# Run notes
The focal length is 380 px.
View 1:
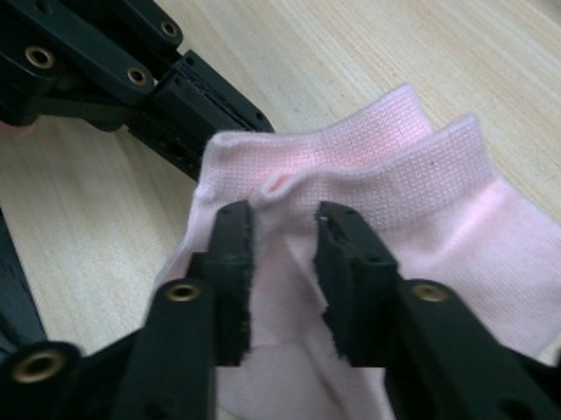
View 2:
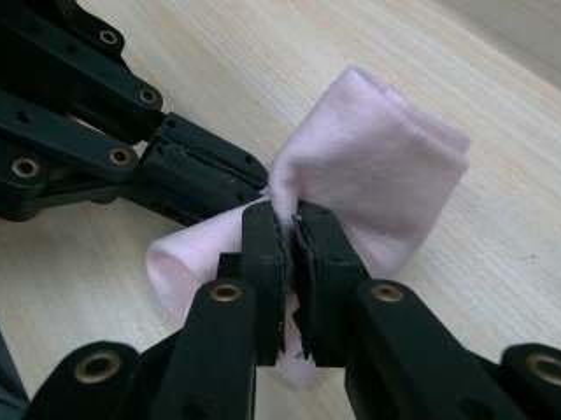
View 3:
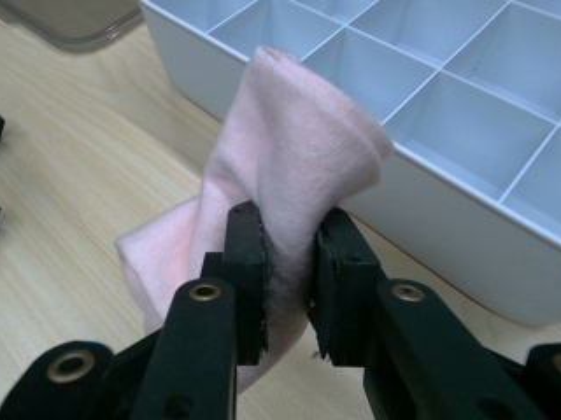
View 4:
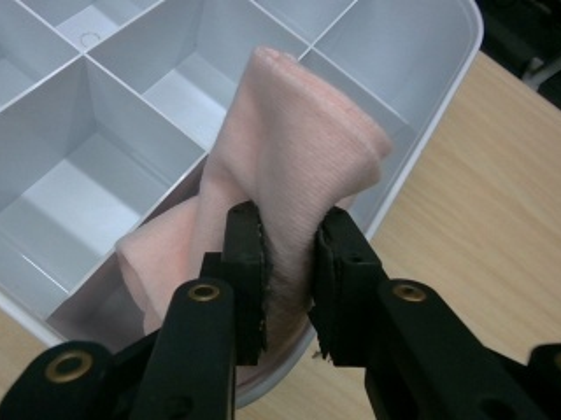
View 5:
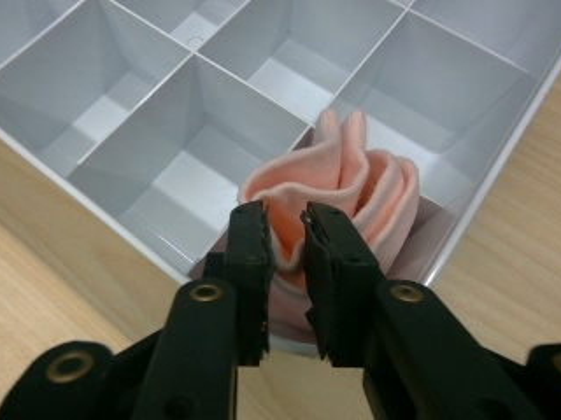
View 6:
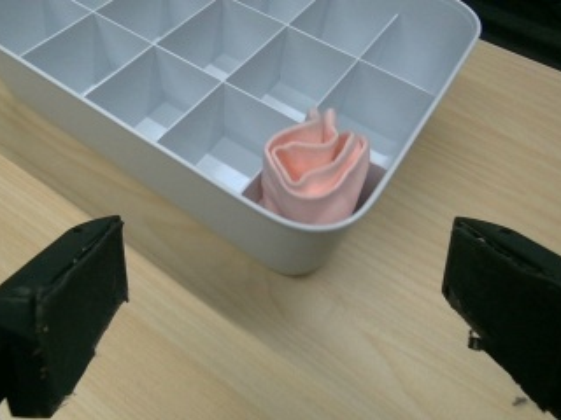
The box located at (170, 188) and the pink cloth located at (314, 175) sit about 9.3 centimetres from each other.
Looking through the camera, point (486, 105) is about 35.0 centimetres away.
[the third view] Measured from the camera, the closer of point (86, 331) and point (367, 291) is point (367, 291).
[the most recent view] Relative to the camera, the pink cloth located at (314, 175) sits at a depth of 18.9 centimetres.
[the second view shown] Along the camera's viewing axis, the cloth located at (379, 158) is 8.8 centimetres out.
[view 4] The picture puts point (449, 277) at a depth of 22.9 centimetres.
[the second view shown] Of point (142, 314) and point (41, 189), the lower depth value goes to point (41, 189).
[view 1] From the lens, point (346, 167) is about 9.7 centimetres away.
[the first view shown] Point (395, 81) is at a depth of 15.1 centimetres.
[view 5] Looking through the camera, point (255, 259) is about 7.3 centimetres away.
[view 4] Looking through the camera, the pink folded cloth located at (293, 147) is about 7.9 centimetres away.
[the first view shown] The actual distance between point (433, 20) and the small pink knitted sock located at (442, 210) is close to 10.5 centimetres.
